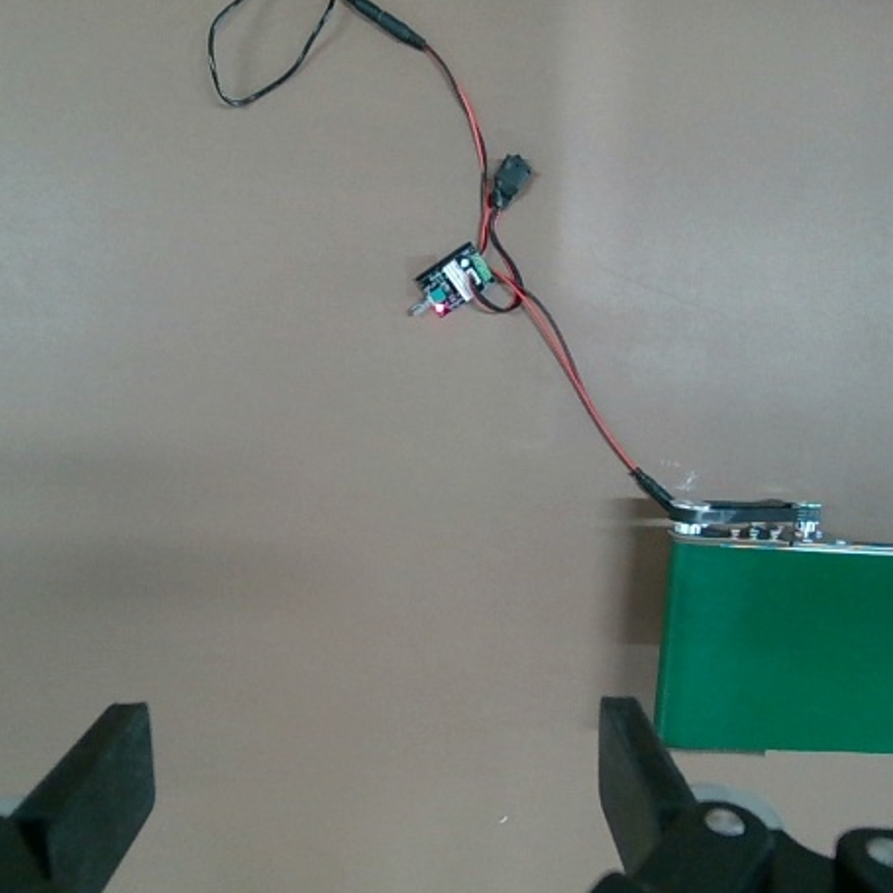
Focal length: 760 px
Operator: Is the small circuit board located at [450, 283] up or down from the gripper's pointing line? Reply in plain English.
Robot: In gripper coordinates, the vertical direction toward the small circuit board located at [450, 283] is up.
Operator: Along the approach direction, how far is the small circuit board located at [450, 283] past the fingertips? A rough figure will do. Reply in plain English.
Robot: In the gripper's forward direction, the gap from the tips to the small circuit board located at [450, 283] measures 41 centimeters.
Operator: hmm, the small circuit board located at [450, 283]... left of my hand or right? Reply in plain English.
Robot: Horizontally, the small circuit board located at [450, 283] is offset from the gripper to the right.
